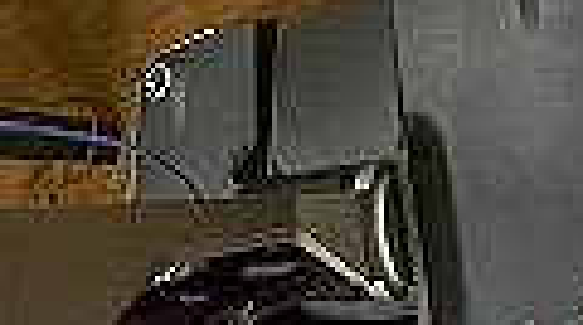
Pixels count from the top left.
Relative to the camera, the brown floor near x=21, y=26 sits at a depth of 111.4 cm.
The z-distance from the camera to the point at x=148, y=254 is 19.4 cm.
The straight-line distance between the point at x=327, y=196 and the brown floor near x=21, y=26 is 111.0 cm.
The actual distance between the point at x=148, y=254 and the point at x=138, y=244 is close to 0.6 cm.
